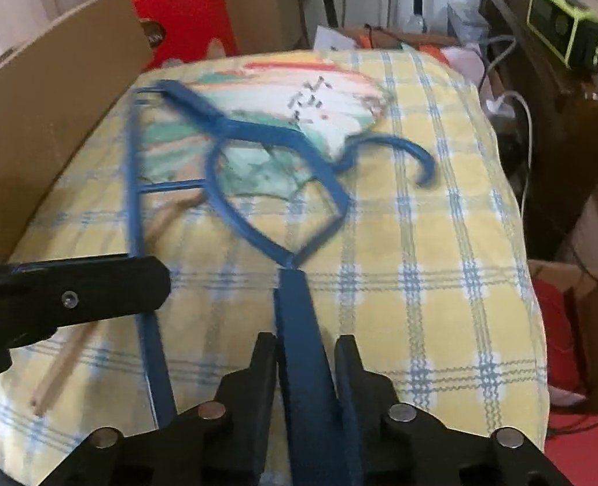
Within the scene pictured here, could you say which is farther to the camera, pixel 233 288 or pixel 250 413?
pixel 233 288

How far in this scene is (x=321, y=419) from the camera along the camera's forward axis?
9.7 cm

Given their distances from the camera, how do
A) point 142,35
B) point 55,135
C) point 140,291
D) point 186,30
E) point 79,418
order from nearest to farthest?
point 140,291 < point 79,418 < point 55,135 < point 142,35 < point 186,30

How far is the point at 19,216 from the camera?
21.4 centimetres

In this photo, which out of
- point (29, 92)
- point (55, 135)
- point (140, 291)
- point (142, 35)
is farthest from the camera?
point (142, 35)

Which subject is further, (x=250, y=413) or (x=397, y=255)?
(x=397, y=255)

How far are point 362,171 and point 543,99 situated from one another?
1.144 feet

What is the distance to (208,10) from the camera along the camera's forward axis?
0.521 metres

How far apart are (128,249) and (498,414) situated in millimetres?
196

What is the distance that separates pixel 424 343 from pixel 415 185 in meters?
0.092

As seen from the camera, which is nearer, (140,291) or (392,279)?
(140,291)

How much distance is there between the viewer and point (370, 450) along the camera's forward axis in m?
0.067

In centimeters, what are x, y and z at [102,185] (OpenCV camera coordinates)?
(-14.7, -4.4, 23.5)

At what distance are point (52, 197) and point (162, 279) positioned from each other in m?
0.205

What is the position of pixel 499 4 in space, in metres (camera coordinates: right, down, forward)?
(0.418, -0.504, 0.535)

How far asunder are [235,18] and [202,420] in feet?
2.406

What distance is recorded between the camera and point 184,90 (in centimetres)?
27.9

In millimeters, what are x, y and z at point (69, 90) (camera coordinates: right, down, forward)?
(-208, -139, 252)

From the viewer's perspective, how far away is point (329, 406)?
0.328 feet

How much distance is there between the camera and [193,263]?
17.8 cm

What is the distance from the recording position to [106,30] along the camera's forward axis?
28.3 cm

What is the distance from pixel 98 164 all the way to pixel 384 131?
223 millimetres

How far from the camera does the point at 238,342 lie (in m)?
0.149
